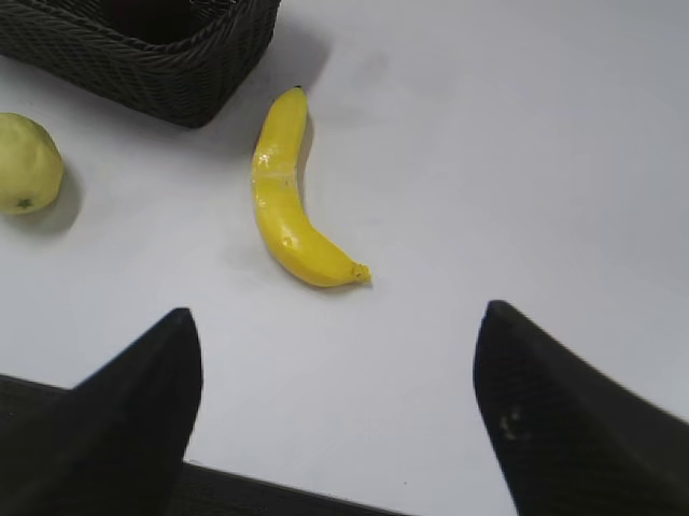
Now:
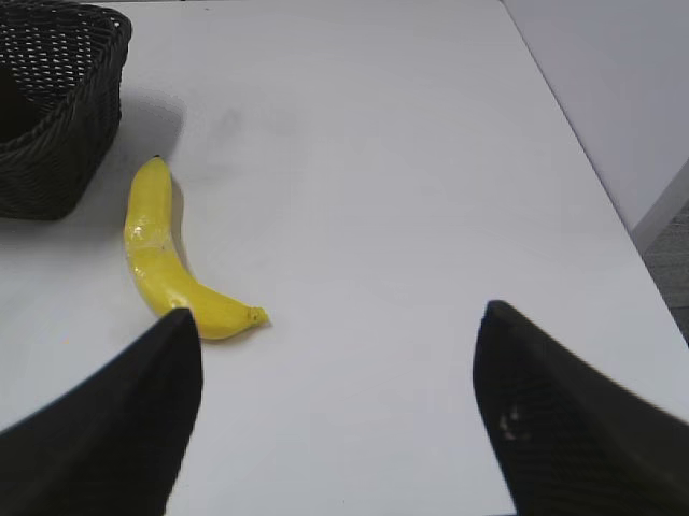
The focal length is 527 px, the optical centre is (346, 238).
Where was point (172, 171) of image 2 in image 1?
[309, 105]
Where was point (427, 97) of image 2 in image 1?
[596, 80]
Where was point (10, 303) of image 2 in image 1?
[138, 198]
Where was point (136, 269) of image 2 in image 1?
[257, 197]
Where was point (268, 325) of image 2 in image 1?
[369, 285]
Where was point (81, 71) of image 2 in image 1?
out of view
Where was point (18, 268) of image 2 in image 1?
[151, 166]
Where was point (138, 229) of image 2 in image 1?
[266, 157]
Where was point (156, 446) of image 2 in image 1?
on the gripper
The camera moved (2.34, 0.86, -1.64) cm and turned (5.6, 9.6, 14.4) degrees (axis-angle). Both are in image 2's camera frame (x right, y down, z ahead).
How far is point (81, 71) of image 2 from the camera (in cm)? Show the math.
Same point in image 1: out of view, so can't triangulate
Depth by eye ≈ 48.4 cm
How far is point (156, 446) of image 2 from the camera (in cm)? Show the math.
Same point in image 1: it moves with the camera, so can't triangulate
Depth by eye ≈ 9.4 cm
